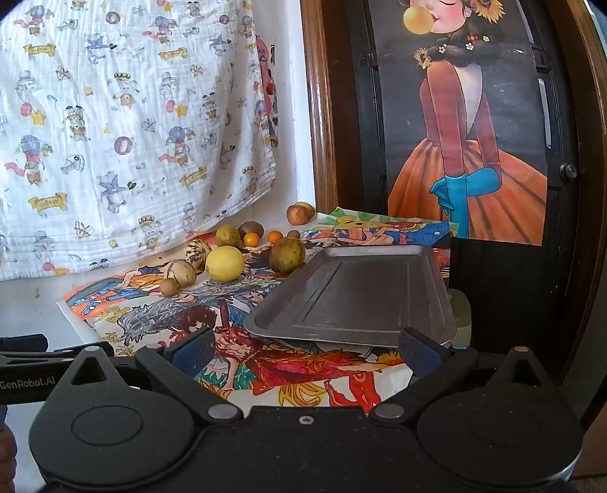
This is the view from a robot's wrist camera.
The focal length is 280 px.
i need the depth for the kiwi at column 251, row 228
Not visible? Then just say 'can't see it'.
61.7 centimeters

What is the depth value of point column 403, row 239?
50.4 centimeters

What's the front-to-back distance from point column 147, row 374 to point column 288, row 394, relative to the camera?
11.7 centimeters

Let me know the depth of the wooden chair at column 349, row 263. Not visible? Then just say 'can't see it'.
can't see it

